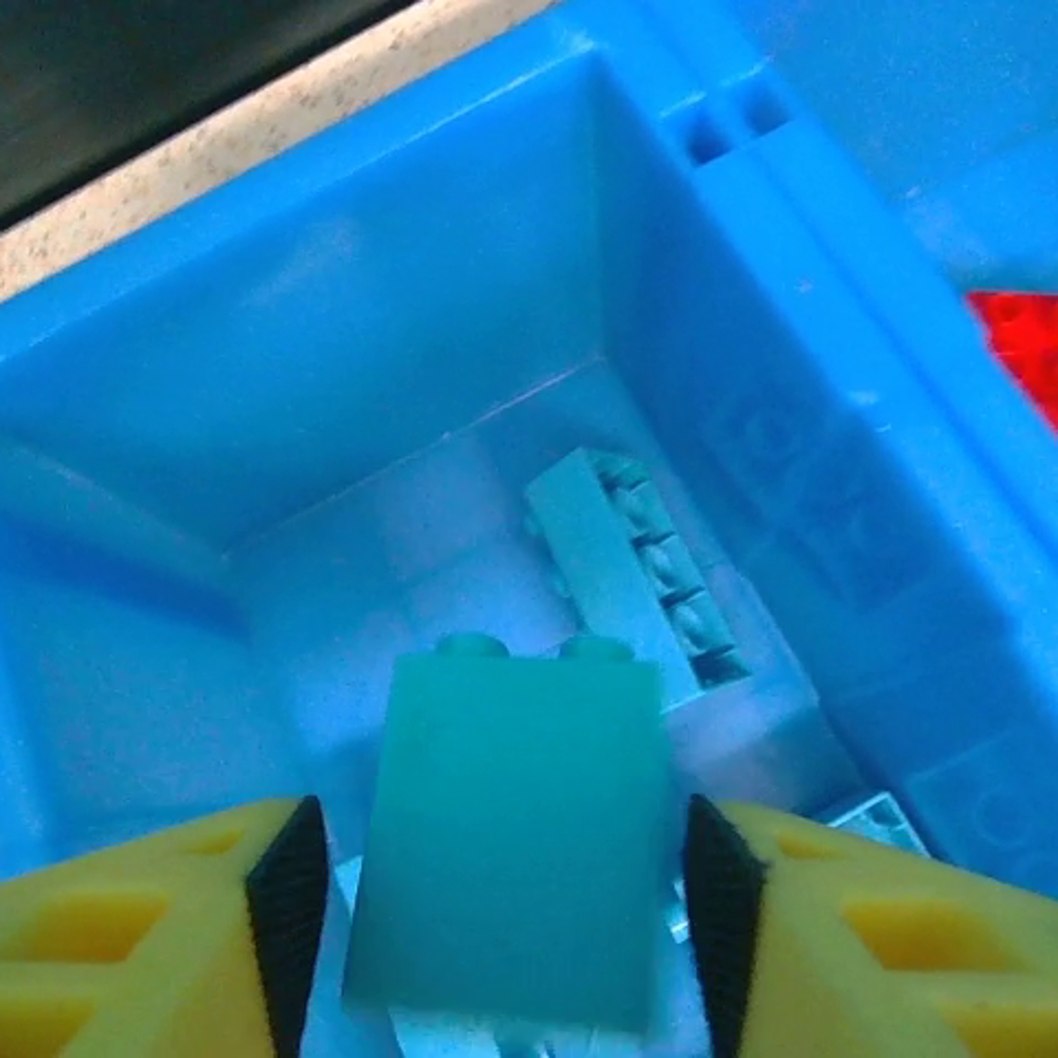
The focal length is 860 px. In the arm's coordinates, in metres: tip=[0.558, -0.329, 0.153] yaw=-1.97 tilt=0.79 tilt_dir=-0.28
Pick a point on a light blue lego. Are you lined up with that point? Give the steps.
Light blue lego: pixel (505, 838)
Going straight down, the gripper lands at: (505, 843)
Offset right in the picture ≈ 0.001 m
Offset up in the picture ≈ 0.000 m
Picture right, in the arm's axes = (cos(yaw), sin(yaw)) = (cos(-1.97), sin(-1.97)) = (-0.389, -0.921)
Picture up, in the arm's axes = (-sin(yaw), cos(yaw)) = (0.921, -0.389)
Move = offset right × picture right + offset up × picture up = 0.001 × (-0.389, -0.921) + 0.000 × (0.921, -0.389) = (0.000, -0.001) m
Target = tip + move = (0.558, -0.329) + (0.000, -0.001) = (0.558, -0.330) m
Length of the move = √(0.000² + (-0.001)²) = 0.001 m
Lined up (within 0.02 m)? 0.001 < 0.02, so yes
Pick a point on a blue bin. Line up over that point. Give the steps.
Blue bin: pixel (76, 419)
Going straight down, the gripper lands at: (505, 843)
Offset right in the picture ≈ -0.090 m
Offset up in the picture ≈ 0.074 m
Picture right, in the arm's axes = (cos(yaw), sin(yaw)) = (cos(-1.97), sin(-1.97)) = (-0.389, -0.921)
Picture up, in the arm's axes = (-sin(yaw), cos(yaw)) = (0.921, -0.389)
Move = offset right × picture right + offset up × picture up = -0.090 × (-0.389, -0.921) + 0.074 × (0.921, -0.389) = (0.103, 0.054) m
Target = tip + move = (0.558, -0.329) + (0.103, 0.054) = (0.661, -0.275) m
Length of the move = √(0.103² + 0.054²) = 0.116 m
Lined up before the move (within 0.02 m)? 0.116 ≥ 0.02, so no
